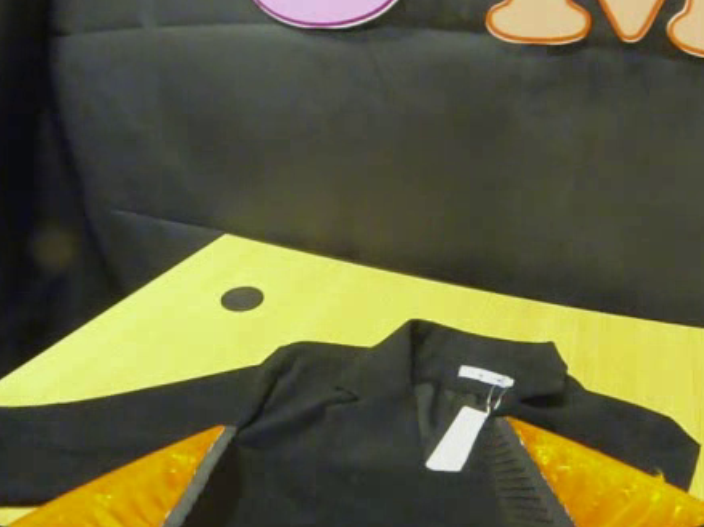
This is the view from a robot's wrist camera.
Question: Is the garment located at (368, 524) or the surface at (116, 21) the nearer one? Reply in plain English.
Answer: Looks like the garment located at (368, 524).

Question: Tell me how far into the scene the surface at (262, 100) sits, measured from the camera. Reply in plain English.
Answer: Somewhere near 28.3 inches.

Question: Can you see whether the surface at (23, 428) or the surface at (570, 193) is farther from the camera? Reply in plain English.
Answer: I'd go with the surface at (570, 193).

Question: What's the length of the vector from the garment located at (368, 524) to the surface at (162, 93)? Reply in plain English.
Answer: Around 30.5 inches, point to point.

